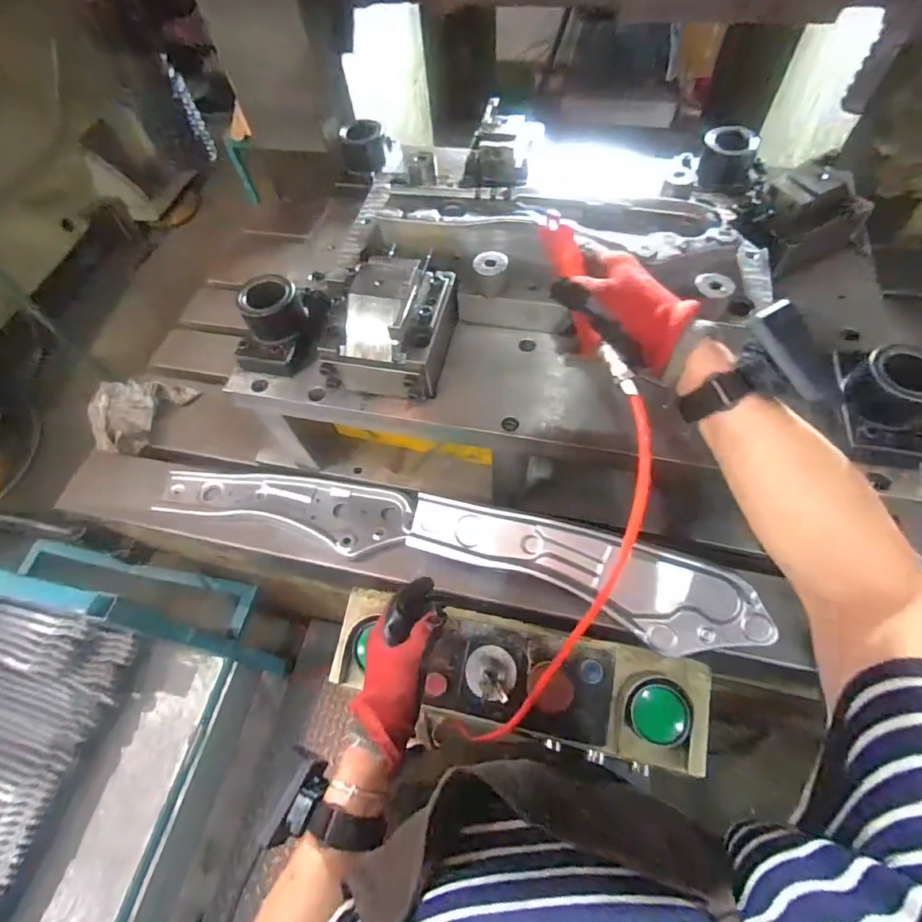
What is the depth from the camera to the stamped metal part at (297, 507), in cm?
75.6
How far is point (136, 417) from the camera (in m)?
0.823
